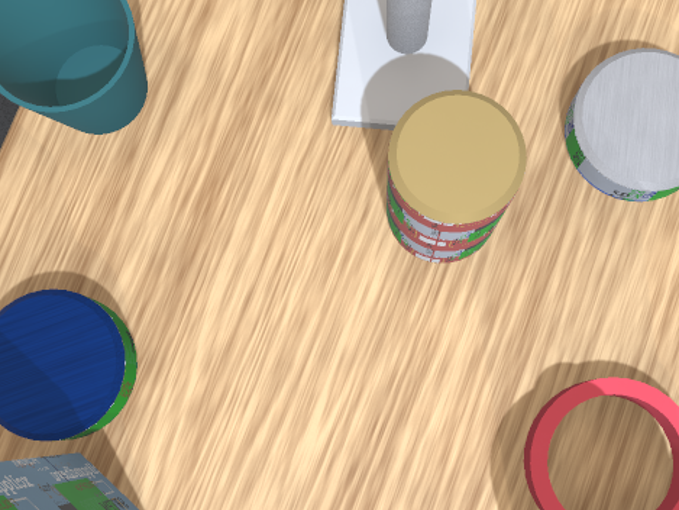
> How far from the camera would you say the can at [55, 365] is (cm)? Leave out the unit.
52.3
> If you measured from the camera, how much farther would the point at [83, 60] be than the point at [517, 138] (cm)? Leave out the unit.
14.1
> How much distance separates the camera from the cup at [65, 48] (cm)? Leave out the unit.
57.9
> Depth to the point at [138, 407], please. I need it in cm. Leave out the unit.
55.2
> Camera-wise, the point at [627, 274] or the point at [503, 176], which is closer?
point at [503, 176]
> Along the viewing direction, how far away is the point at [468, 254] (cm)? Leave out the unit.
54.3
